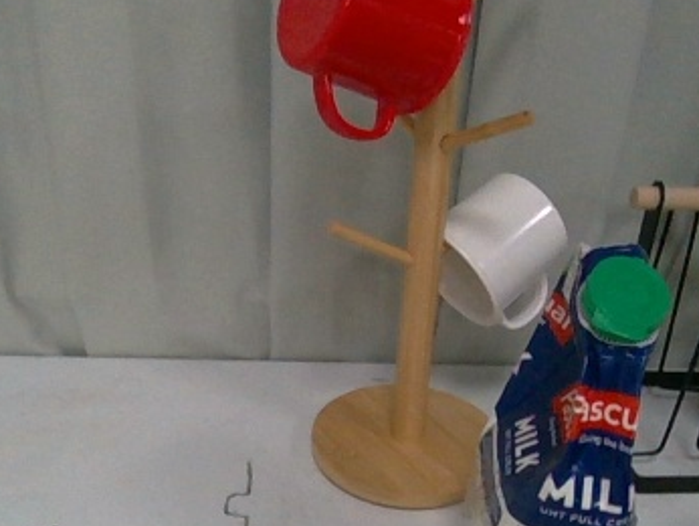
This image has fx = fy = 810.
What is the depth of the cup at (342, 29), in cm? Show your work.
Real size ≈ 8.9 cm
Opposite edges: (280, 7), (455, 70)
Size in the image = √((455 − 280)² + (70 − 7)²) = 186 px
Distance from the camera = focal length × real size / size in the image = 810 × 8.9 / 186 = 38.8 cm
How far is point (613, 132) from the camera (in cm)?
51.4
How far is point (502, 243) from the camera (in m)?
0.465
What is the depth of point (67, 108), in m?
0.501
